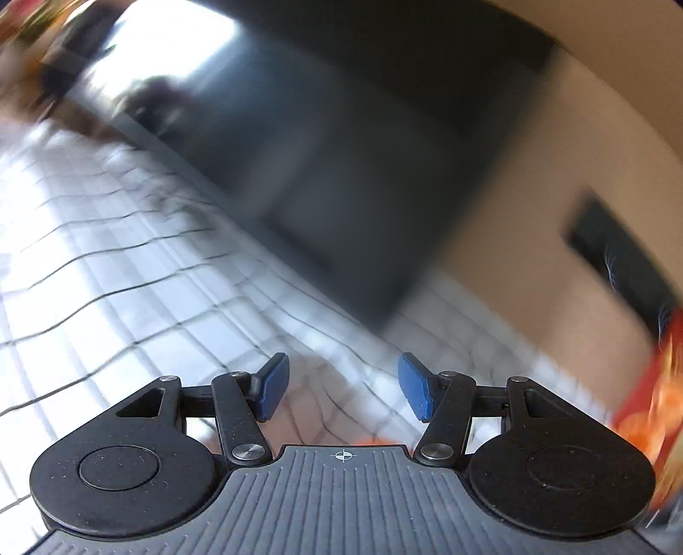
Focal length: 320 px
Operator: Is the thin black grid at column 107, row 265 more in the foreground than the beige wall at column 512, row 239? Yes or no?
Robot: Yes
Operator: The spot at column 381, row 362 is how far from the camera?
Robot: 35.4 cm
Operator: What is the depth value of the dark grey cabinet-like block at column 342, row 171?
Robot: 28.5 cm
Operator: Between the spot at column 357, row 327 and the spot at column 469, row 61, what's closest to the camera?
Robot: The spot at column 469, row 61
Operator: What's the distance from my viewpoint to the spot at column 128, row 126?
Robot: 33.9 cm
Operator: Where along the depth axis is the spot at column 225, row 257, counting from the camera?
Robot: 38.0 cm
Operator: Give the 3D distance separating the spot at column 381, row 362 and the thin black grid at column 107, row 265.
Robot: 29.5 cm
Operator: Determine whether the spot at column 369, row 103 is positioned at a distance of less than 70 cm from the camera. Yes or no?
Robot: Yes
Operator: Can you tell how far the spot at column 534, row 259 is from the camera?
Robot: 37.5 cm
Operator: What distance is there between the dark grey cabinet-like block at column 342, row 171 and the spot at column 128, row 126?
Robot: 33.0 cm
